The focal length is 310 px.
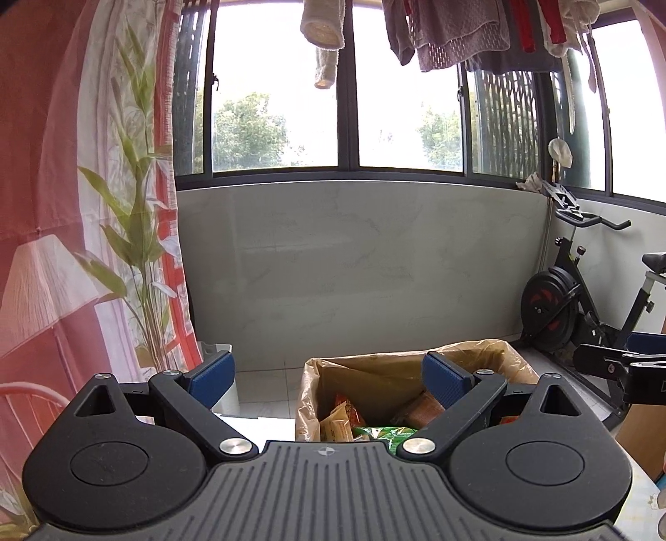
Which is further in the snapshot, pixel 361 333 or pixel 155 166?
pixel 361 333

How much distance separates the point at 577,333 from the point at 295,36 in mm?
2174

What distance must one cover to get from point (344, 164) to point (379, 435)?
1429 mm

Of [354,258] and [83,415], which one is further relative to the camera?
[354,258]

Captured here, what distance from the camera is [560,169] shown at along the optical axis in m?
1.57

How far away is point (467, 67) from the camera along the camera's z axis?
115.0cm

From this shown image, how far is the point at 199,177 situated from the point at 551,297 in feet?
6.41

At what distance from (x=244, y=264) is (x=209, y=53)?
1145 mm

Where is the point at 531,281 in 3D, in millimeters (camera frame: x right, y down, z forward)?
(1218, -1, 1571)

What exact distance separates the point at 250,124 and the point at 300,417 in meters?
1.48

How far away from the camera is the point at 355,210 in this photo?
146.2 centimetres

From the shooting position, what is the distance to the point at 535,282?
153.7 centimetres

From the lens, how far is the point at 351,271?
5.078 feet

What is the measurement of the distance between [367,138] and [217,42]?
983 mm

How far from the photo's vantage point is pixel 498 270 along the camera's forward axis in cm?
169.9

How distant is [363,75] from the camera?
4.586ft

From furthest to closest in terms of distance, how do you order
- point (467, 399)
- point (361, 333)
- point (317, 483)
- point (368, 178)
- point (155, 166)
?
point (361, 333), point (368, 178), point (155, 166), point (467, 399), point (317, 483)

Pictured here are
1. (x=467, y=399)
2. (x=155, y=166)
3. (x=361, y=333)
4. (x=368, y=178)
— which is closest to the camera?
(x=467, y=399)

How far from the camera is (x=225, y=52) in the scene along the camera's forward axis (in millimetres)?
1230

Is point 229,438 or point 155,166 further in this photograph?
point 155,166

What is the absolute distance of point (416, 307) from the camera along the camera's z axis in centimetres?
167.6

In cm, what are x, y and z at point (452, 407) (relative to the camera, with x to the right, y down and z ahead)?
(3.4, 3.4, 7.5)

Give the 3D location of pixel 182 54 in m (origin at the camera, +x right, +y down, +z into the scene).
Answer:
(-0.786, -1.239, 1.227)
